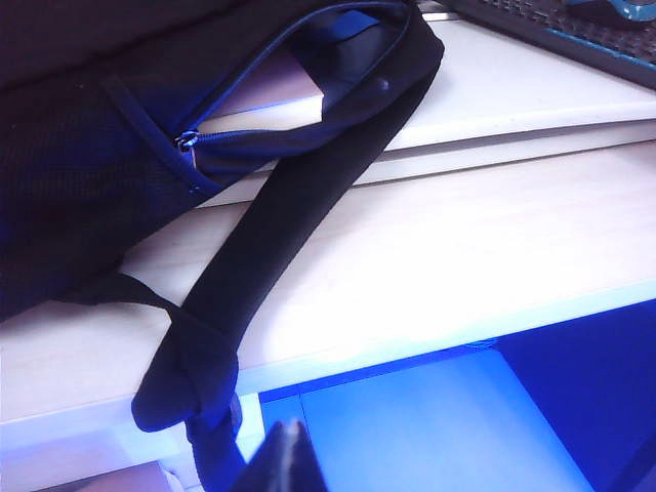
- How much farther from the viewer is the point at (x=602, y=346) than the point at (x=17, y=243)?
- 586 millimetres
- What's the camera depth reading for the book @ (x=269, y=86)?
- 320 millimetres
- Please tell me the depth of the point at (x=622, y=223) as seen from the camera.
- 381 millimetres
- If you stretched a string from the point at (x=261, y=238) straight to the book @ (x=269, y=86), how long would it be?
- 104 millimetres
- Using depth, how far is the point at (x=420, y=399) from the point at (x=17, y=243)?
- 970 millimetres
